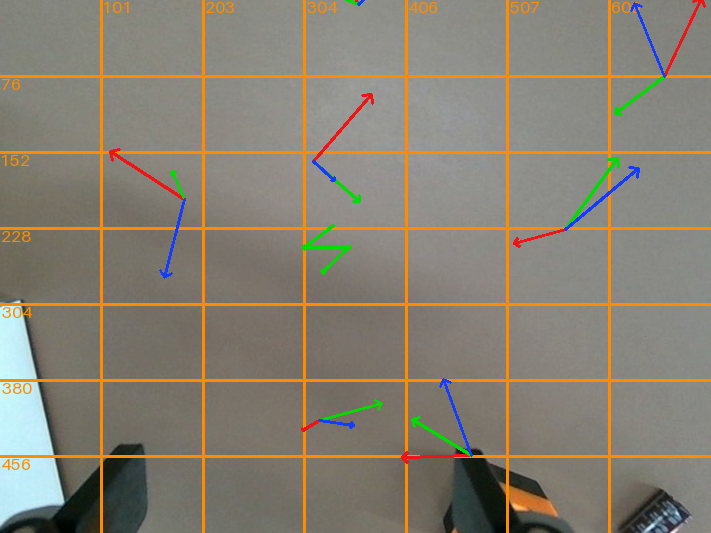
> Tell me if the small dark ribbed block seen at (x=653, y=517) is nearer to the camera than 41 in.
Yes.
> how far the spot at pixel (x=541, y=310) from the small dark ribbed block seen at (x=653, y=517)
9.0 in.
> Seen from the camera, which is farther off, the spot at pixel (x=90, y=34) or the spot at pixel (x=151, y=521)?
The spot at pixel (x=151, y=521).
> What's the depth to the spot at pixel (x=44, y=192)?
18.4 in.
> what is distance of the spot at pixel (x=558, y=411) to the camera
19.7 in.
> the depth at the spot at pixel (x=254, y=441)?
20.0 in.
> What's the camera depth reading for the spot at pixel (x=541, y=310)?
19.1 in.
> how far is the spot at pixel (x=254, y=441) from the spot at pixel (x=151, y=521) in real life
5.6 in.
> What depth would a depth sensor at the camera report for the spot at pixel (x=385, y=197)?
18.4 in.
